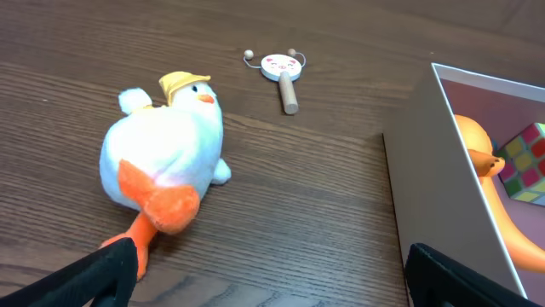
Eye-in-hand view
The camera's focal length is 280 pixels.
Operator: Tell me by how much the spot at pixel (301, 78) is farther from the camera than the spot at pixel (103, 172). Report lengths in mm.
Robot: 180 millimeters
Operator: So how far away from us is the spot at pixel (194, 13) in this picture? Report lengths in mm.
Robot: 402 millimeters
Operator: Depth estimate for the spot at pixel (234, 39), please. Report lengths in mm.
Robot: 377 millimeters
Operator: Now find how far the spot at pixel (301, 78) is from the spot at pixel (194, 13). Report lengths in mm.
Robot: 194 millimeters
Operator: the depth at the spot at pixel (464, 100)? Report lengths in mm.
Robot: 257 millimeters
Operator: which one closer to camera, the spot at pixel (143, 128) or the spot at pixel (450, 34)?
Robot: The spot at pixel (143, 128)
